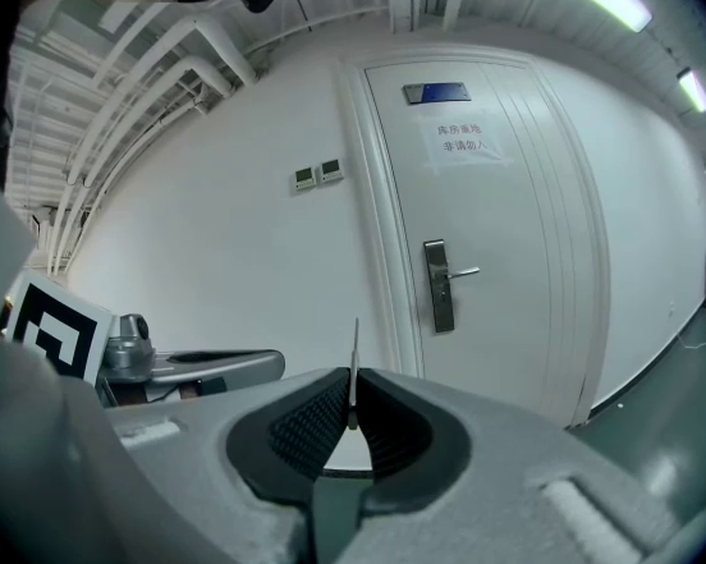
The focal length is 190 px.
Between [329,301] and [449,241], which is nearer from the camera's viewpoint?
[449,241]

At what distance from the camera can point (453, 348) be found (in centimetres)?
64.5

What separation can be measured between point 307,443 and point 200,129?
1.43 metres

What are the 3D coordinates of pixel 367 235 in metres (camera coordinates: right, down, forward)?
(0.051, -0.158, 0.653)

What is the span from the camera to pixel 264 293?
74.7 centimetres

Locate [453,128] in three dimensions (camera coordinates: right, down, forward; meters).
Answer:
(0.379, -0.576, 0.557)

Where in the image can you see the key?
(354,367)

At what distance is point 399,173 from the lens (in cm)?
61.7

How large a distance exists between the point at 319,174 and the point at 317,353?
0.68 meters

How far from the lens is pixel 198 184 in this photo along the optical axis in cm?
76.9

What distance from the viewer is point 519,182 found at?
53.2cm

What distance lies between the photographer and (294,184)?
0.68 meters

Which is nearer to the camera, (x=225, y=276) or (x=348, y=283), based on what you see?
(x=348, y=283)

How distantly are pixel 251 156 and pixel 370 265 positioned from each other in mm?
711

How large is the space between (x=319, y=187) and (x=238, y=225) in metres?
0.39

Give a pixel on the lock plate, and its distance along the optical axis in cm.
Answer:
(438, 288), 62.9 cm

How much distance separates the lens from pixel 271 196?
70.2cm

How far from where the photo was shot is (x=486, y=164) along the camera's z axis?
1.810 ft

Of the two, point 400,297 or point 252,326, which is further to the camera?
point 252,326
